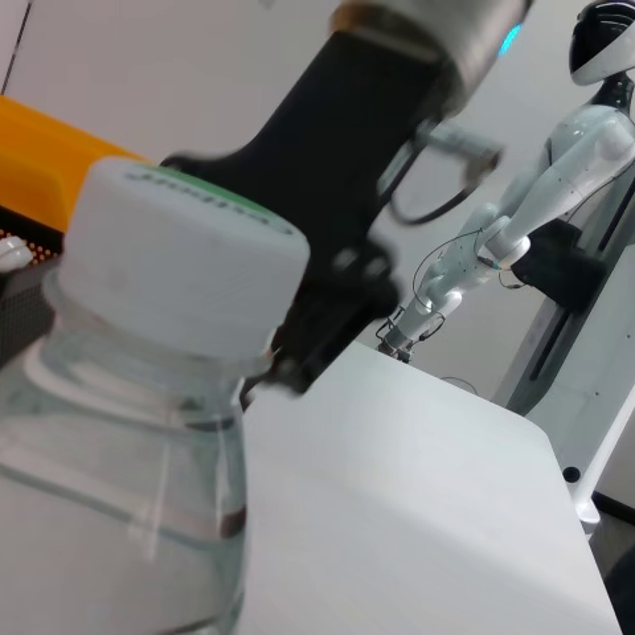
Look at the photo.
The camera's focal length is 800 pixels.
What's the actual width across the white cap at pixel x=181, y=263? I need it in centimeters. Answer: I'd estimate 3.0 cm.
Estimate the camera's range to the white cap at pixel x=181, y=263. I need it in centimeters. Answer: Around 9.8 cm.
